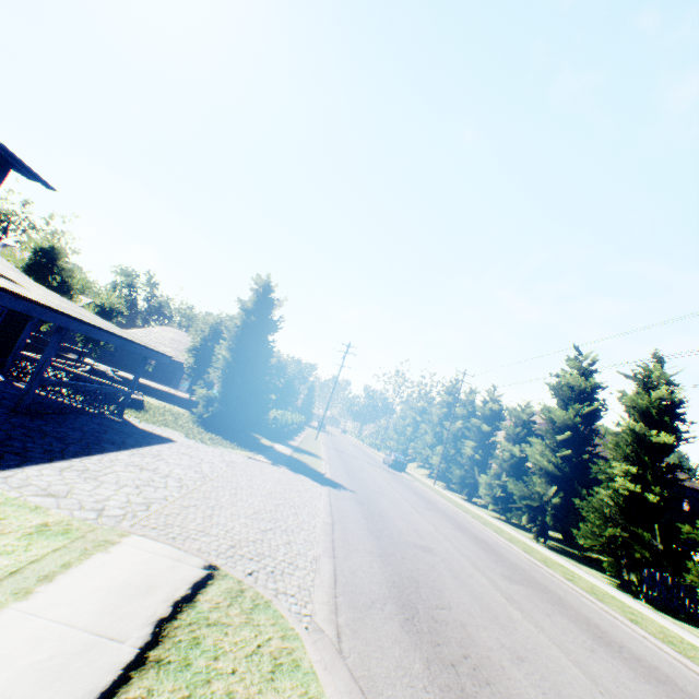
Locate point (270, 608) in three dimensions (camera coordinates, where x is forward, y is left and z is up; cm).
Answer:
(450, 102, -334)

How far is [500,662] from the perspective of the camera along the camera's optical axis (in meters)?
5.35

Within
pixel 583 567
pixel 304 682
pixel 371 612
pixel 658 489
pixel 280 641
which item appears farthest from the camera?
pixel 583 567

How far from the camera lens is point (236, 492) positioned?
9.30 m

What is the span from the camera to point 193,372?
88.0ft

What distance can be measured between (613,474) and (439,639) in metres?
15.5

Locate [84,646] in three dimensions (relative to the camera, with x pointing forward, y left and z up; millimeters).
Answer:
(3025, 2293, -2567)

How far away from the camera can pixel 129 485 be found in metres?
7.27

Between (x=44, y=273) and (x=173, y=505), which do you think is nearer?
(x=173, y=505)

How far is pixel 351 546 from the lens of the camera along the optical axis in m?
8.20

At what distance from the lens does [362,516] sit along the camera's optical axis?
1160cm

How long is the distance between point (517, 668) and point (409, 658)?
205 centimetres

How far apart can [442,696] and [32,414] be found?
12.0m

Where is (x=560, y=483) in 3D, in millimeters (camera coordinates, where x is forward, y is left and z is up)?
(20906, -12642, -8003)

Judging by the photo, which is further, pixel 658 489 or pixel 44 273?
pixel 44 273

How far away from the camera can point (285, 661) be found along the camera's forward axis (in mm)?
3676

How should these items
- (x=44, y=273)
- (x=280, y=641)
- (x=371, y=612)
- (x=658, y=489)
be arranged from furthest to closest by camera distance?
(x=44, y=273)
(x=658, y=489)
(x=371, y=612)
(x=280, y=641)

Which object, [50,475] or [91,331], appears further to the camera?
[91,331]

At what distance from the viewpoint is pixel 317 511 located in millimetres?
10109

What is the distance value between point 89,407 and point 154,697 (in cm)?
1238

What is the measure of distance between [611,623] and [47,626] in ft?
41.8

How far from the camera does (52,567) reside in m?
3.87

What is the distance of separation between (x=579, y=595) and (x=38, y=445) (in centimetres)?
1588
